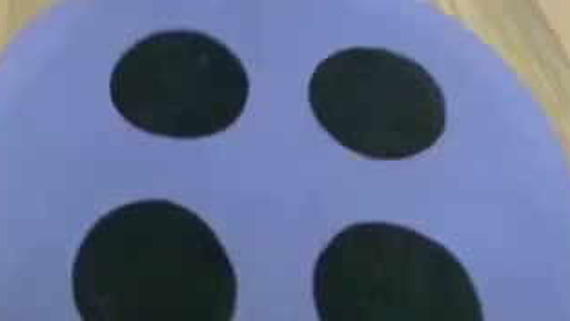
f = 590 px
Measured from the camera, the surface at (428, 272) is 64 millimetres away.
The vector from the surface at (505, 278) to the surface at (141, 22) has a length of 51 millimetres.
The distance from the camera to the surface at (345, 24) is 80 millimetres.
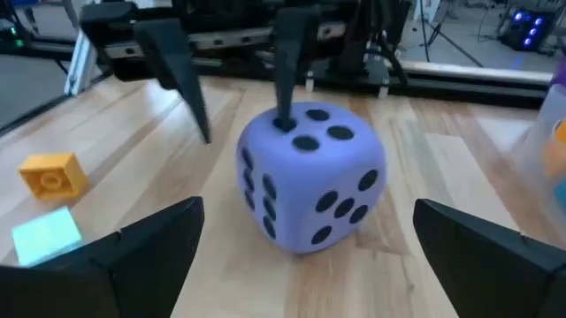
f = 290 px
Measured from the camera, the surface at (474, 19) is 4614 millimetres away.
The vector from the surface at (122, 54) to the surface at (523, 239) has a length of 235 millimetres.
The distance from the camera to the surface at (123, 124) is 329 millimetres.
